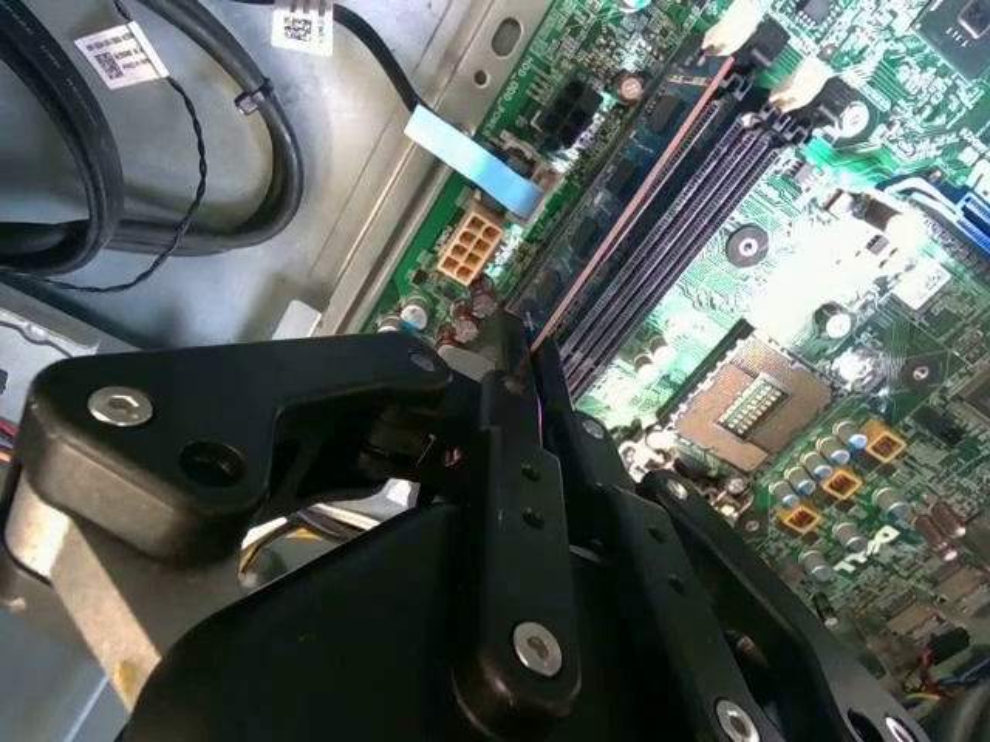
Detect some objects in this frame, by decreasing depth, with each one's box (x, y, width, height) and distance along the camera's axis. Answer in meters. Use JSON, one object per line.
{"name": "green motherboard", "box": [367, 0, 623, 677], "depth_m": 0.190}
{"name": "thick black cable", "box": [234, 0, 191, 111], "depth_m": 0.148}
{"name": "thick black cable", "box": [0, 0, 305, 277], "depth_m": 0.128}

